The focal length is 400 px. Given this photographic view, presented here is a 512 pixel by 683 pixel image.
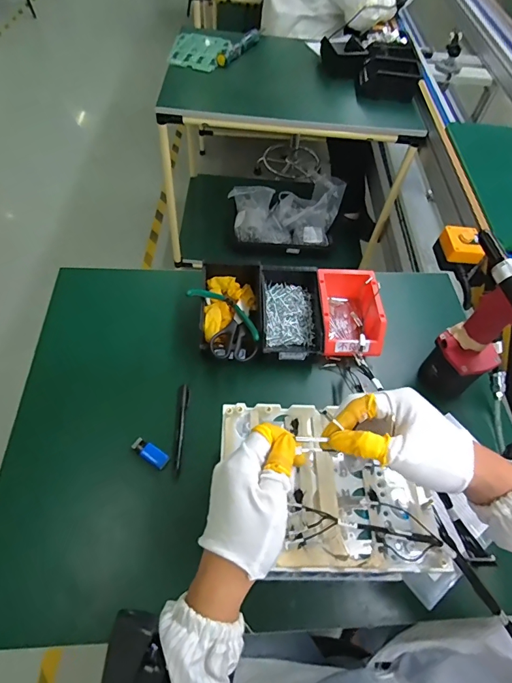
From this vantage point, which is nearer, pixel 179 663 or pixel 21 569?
pixel 179 663

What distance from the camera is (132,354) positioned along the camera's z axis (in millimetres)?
659

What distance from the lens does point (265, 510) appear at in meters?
0.306

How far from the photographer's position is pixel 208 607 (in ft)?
0.985

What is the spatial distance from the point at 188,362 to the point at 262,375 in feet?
0.420

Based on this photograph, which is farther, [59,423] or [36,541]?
[59,423]

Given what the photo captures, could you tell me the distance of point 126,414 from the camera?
0.614 meters

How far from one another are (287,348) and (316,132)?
101.3 centimetres

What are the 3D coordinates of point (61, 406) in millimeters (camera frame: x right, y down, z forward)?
(-297, 99, 609)

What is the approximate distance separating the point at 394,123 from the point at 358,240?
0.603m

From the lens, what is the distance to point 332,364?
71.2 centimetres

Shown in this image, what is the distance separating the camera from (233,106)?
1.466 metres

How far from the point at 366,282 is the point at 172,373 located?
388mm

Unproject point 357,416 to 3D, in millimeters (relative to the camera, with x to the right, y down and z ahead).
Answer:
(92, 67, 360)

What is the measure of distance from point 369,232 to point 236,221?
64.9 centimetres

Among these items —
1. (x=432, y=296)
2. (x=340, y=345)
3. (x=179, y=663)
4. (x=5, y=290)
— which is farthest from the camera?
(x=5, y=290)

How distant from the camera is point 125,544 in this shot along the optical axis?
1.778 feet

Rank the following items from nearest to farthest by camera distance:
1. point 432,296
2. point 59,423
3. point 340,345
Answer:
point 59,423
point 340,345
point 432,296

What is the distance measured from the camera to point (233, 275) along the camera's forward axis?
2.448 feet

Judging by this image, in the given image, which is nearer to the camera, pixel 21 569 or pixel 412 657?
pixel 412 657

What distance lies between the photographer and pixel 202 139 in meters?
2.594

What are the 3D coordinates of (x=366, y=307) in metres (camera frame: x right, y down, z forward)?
(0.211, -0.065, 0.759)

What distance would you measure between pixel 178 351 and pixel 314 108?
1.389m
